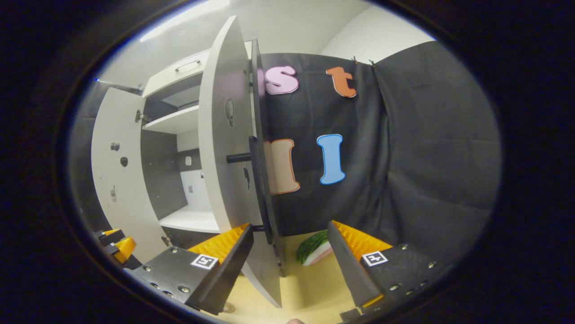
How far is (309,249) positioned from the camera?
503 millimetres

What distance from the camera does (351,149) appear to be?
71.3 cm

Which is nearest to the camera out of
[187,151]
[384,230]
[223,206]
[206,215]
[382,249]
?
[382,249]

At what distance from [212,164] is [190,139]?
669 mm

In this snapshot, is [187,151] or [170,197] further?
[187,151]

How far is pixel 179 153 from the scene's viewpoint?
0.60 meters

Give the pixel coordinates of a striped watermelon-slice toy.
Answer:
(314, 247)

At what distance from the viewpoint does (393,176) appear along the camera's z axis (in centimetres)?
68.6

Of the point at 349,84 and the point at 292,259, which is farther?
the point at 349,84

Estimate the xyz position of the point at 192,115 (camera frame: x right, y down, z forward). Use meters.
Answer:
(-0.357, -0.213, 0.421)

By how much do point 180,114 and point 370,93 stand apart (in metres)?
1.01

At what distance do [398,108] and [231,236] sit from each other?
0.94 metres

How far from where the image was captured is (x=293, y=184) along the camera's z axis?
0.68m

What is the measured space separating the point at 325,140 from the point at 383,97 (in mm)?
542

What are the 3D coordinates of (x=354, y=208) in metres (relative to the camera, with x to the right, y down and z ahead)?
(0.384, 0.277, 0.727)

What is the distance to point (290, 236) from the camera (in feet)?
2.44

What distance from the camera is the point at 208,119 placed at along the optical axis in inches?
4.32

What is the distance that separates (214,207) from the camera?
4.65 inches
